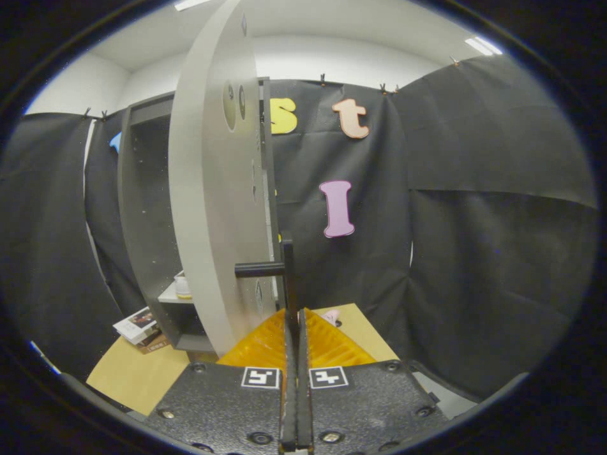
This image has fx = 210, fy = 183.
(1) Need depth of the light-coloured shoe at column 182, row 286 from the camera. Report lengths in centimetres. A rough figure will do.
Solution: 45 cm
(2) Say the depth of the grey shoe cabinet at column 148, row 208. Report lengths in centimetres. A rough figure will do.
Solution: 48 cm
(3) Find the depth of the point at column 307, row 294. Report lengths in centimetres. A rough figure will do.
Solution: 106 cm
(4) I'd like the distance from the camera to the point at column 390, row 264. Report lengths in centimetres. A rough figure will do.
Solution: 105 cm
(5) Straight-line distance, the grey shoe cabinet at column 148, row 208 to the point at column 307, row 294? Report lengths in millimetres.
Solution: 897 mm
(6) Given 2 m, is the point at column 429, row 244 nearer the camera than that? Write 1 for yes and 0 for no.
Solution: 1
